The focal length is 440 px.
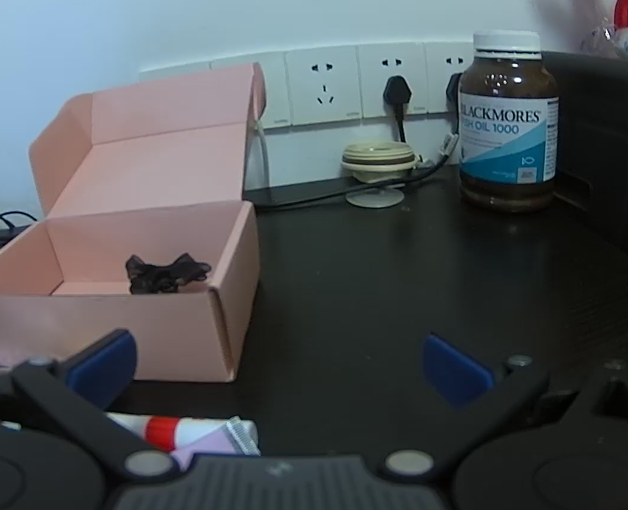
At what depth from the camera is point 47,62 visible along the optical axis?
0.417 m

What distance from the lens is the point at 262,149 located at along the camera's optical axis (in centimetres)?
49.6

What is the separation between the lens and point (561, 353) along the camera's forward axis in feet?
0.688

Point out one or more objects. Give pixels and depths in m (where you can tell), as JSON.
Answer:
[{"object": "open pink cardboard box", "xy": [108, 300], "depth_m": 0.193}, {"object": "black tabletop", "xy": [393, 288], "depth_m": 0.288}, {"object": "small black lace bow", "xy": [167, 274]}, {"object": "brown glass bottle", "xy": [508, 122]}]

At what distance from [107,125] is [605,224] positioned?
47.7 centimetres

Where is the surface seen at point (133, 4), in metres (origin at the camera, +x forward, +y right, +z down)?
(0.411, -0.201, -0.284)

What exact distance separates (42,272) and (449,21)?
51.6 cm

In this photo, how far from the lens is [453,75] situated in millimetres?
490

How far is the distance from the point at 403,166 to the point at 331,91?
12.3cm

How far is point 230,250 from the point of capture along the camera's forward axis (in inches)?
8.93

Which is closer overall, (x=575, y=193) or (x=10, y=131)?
(x=575, y=193)

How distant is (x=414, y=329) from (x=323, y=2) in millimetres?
386

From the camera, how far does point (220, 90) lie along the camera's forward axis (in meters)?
0.363

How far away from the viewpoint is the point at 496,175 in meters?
0.363

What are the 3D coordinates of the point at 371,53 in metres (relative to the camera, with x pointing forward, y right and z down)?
(0.470, 0.070, -0.232)

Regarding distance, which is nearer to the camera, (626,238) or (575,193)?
(626,238)

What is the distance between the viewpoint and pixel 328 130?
1.649 feet

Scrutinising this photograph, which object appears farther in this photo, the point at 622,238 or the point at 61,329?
the point at 622,238
